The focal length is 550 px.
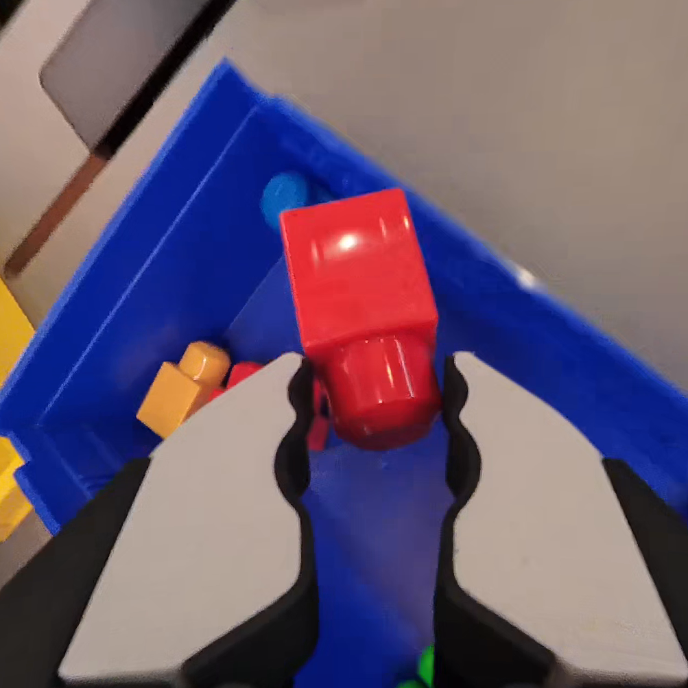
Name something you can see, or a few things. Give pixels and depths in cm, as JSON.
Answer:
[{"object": "blue bin", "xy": [153, 282], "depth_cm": 30.2}, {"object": "red block", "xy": [359, 306], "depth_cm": 12.8}]

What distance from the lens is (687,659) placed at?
0.185 ft

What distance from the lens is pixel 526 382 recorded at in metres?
0.275

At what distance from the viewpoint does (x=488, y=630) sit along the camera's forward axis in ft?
0.205

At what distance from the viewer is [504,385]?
0.361 feet

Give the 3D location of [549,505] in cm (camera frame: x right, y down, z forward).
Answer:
(3.2, 2.5, 7.9)

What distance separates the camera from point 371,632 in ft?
0.929

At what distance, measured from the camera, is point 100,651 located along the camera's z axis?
2.46 inches

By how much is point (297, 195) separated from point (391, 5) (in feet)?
0.499

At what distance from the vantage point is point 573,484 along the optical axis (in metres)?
0.083

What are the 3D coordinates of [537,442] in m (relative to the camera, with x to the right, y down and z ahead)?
(0.035, 0.018, 0.093)

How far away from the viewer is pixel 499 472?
0.086 metres
